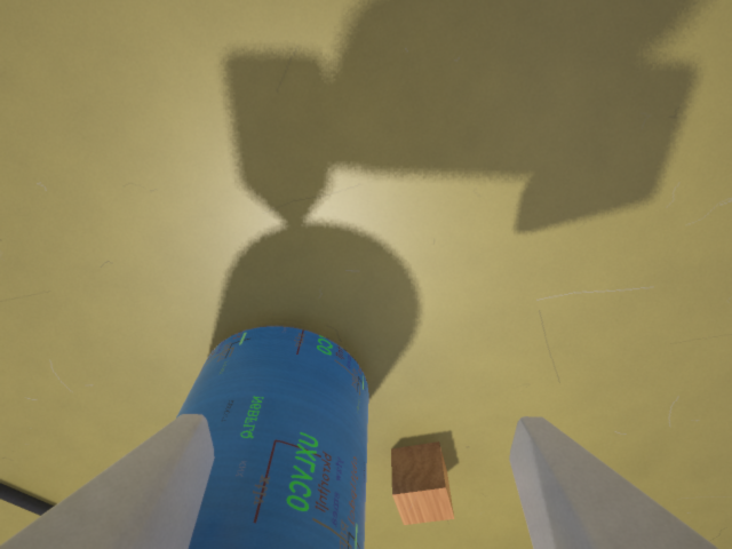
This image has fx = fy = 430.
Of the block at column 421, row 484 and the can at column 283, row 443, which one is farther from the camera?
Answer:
The block.
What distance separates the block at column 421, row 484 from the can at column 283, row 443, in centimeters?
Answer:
9.6 cm.
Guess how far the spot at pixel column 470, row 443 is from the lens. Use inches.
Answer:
8.3 in.
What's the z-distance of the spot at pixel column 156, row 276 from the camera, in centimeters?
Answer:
16.7 cm.
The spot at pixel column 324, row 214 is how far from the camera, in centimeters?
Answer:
15.2 cm.
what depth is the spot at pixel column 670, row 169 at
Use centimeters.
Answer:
14.1 cm.
